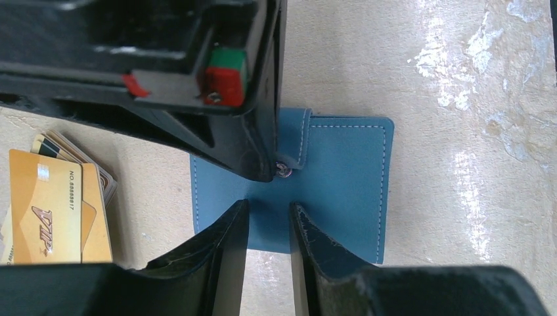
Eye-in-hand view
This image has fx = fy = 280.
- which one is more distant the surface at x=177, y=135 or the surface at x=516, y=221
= surface at x=516, y=221
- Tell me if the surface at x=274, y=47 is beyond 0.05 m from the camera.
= yep
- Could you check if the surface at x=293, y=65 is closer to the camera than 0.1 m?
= nope
